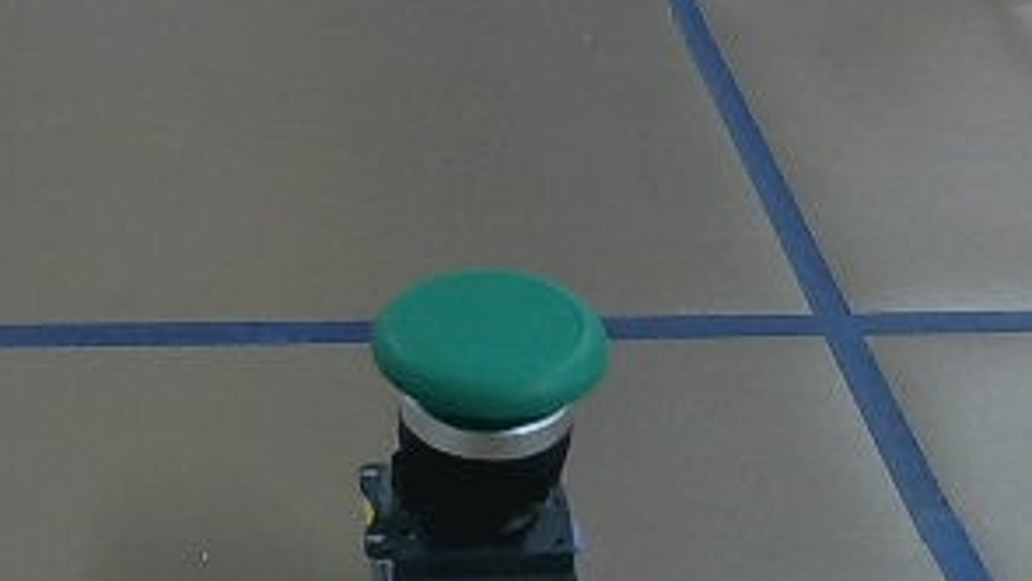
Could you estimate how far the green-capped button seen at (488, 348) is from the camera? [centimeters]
26.1 centimeters
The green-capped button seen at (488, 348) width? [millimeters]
37 millimeters
